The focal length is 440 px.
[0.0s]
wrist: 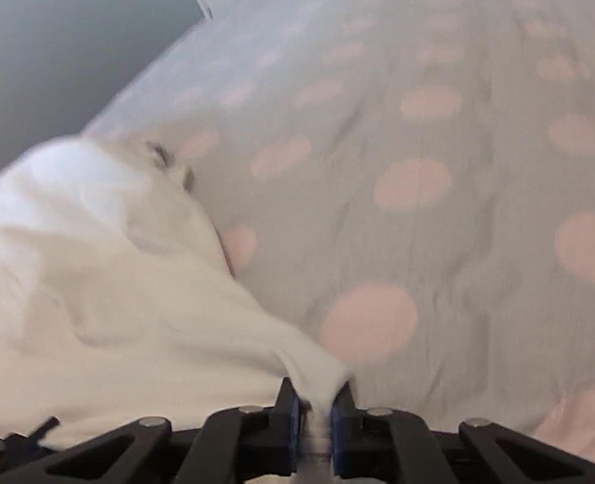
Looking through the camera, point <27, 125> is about 162.2 cm away.
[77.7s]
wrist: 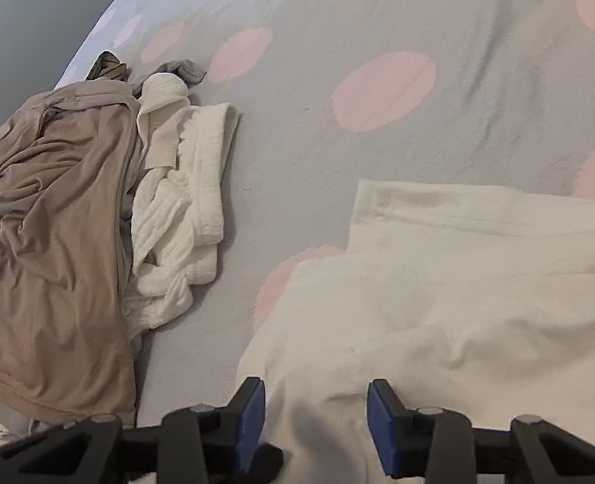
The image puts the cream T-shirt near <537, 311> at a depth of 16.5 cm.
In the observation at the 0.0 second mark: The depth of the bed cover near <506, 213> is 34.1 cm.
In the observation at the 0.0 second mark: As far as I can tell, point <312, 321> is 33.7 cm from the camera.
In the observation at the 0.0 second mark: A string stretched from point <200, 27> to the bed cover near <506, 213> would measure 142.4 cm.
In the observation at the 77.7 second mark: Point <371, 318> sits 20.3 cm from the camera.
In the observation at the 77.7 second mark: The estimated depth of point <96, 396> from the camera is 29.2 cm.
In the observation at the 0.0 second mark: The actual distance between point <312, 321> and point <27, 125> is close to 181.6 cm.
